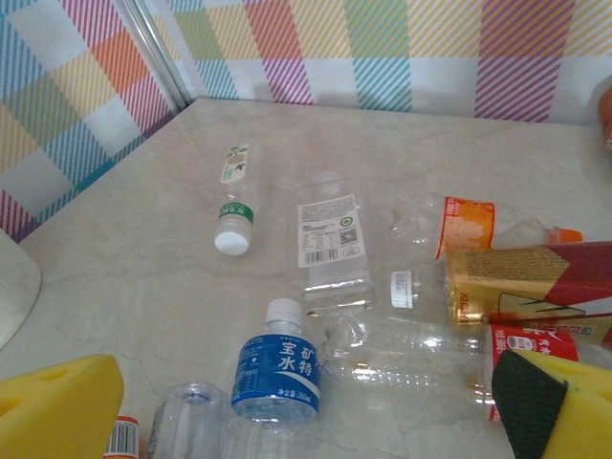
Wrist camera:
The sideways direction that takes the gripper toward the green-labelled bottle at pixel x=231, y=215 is left.
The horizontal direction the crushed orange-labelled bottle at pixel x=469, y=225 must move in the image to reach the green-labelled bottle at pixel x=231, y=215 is left.
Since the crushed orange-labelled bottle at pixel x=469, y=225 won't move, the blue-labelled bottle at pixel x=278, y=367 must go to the right in the image to meet it.
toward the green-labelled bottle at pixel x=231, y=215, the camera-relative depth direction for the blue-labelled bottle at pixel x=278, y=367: farther
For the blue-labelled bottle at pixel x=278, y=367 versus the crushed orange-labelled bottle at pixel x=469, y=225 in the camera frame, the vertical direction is down.
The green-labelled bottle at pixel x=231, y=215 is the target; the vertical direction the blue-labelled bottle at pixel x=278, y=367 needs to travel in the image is up.
